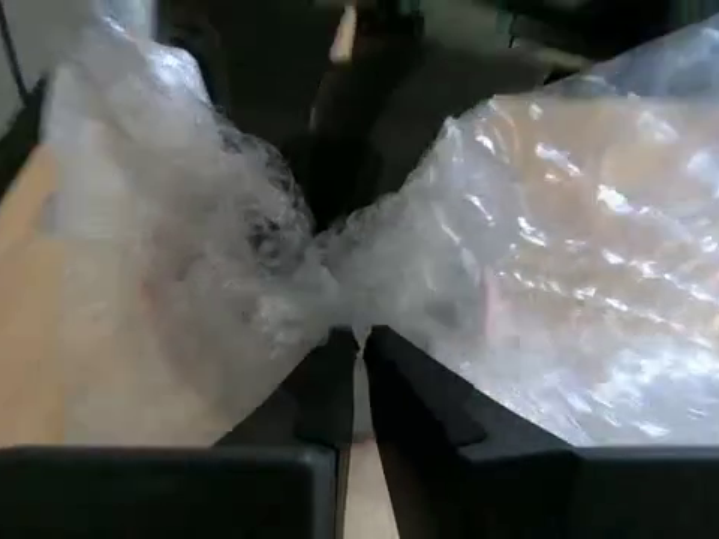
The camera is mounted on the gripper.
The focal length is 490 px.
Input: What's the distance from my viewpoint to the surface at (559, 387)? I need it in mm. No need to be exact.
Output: 176 mm.
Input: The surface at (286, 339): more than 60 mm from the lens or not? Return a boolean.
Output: True
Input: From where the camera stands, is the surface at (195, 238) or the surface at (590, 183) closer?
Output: The surface at (195, 238).
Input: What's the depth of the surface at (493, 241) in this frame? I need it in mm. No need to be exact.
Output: 191 mm.
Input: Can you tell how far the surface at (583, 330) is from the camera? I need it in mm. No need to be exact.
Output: 191 mm.
